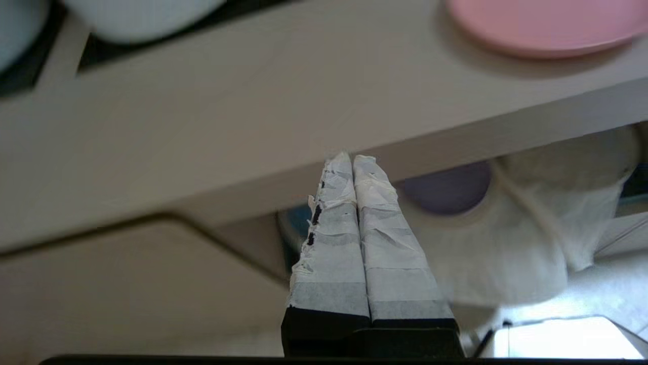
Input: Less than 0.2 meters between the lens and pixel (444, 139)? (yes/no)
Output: No
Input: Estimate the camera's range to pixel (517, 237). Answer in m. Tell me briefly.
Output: I'd estimate 0.677 meters.
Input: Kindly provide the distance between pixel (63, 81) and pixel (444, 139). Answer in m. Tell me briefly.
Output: Roughly 0.565 meters in a straight line.
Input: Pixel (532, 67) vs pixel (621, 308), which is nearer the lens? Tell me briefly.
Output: Should be pixel (532, 67).
